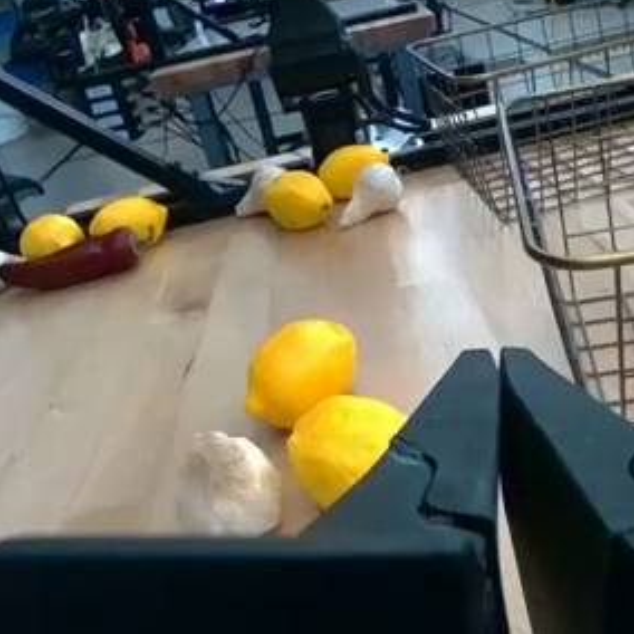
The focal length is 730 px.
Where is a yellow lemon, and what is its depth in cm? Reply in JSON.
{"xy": [298, 195], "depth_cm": 63.4}
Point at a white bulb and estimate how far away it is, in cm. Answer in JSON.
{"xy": [228, 496], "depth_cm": 31.0}
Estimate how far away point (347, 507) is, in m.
0.062
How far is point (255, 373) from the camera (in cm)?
37.2
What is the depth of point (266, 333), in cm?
48.9
